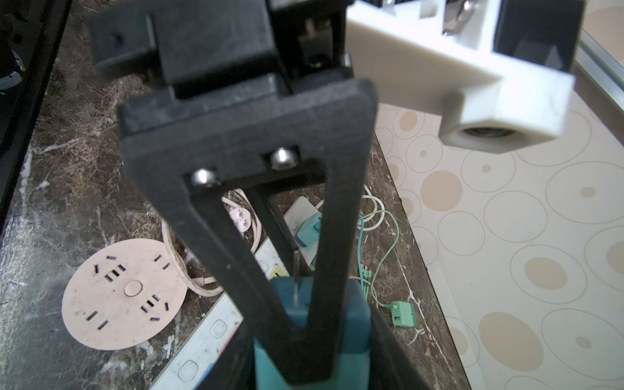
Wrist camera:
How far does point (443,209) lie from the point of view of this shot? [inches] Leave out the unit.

23.0

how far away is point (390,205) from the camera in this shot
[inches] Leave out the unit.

23.8

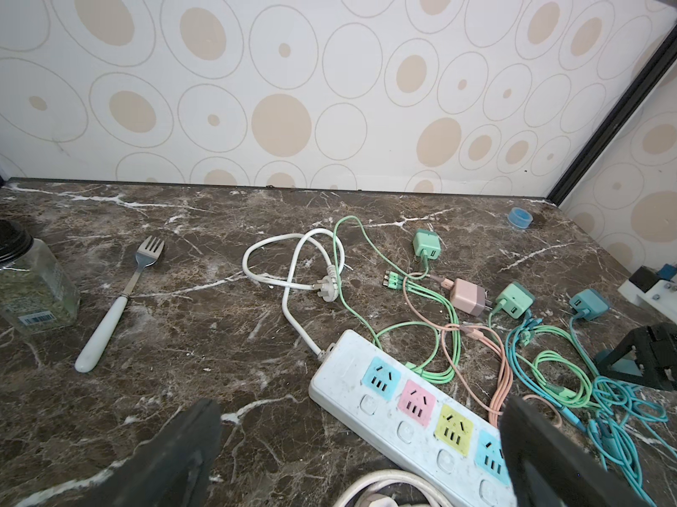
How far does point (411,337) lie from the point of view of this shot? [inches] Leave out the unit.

14.8

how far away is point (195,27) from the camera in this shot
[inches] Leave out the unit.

16.1

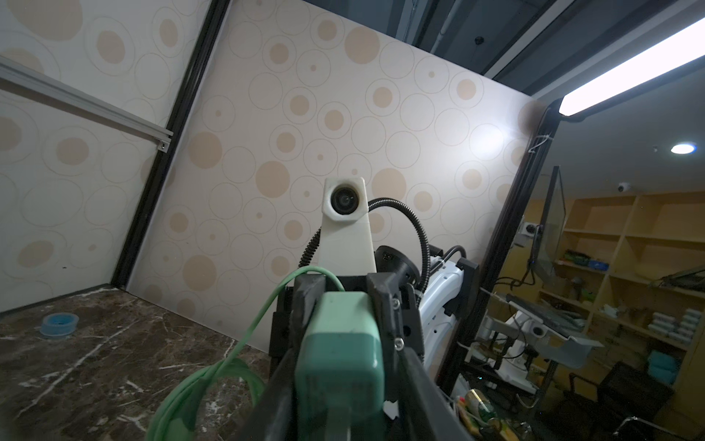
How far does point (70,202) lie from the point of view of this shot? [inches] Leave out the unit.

21.9

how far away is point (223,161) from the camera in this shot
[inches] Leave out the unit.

29.5

